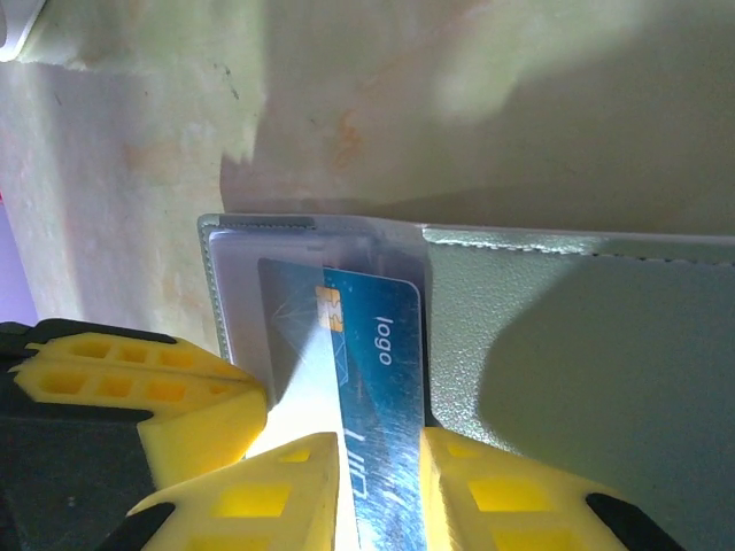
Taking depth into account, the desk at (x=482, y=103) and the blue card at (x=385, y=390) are 6.5 cm apart.
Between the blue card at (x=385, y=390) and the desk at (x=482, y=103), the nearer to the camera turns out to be the desk.
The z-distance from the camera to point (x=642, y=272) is 6.4 cm.
